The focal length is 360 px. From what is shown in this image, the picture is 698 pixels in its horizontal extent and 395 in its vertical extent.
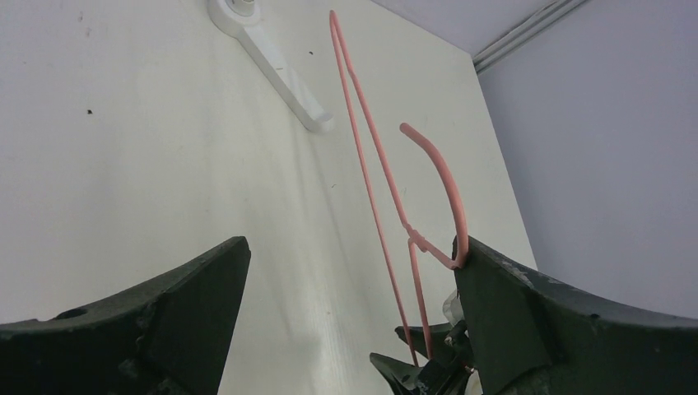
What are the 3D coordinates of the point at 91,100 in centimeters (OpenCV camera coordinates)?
(-23.7, -8.8, 31.7)

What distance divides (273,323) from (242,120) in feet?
0.747

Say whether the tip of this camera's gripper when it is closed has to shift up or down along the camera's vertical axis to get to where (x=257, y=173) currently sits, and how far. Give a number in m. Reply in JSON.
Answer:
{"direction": "up", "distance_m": 0.047}

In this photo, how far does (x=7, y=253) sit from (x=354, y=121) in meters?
0.395

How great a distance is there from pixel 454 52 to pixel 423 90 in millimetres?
224

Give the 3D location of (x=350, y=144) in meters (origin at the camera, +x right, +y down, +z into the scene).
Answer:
(-0.007, -0.078, 0.510)

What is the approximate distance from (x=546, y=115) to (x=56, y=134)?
2.802ft

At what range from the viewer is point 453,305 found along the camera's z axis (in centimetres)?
20.8

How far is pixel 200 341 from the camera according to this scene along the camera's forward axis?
0.100m

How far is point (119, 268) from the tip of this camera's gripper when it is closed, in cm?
23.9

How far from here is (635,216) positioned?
25.91 inches

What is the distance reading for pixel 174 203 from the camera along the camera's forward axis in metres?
0.332

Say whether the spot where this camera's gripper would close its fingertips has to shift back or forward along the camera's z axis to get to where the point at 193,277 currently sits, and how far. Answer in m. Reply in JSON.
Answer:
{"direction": "back", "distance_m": 0.052}

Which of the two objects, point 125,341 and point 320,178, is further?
point 320,178

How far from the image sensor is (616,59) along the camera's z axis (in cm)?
69.4

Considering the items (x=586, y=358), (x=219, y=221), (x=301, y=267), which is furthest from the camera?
(x=301, y=267)

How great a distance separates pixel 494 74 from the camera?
89.3cm

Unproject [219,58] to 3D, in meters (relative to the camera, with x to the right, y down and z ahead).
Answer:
(-0.161, -0.167, 0.419)

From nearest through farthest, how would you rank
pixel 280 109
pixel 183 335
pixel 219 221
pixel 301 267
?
pixel 183 335, pixel 219 221, pixel 301 267, pixel 280 109

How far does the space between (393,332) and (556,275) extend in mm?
497

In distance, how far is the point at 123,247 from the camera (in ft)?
0.967

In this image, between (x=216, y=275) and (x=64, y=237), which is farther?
(x=64, y=237)

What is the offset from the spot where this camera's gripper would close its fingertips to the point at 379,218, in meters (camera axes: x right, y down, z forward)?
(0.037, 0.009, 0.349)

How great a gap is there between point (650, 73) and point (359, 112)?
22.11 inches

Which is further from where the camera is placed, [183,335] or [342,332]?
[342,332]

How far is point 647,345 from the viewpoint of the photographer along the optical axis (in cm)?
5.1

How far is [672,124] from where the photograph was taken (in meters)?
0.626
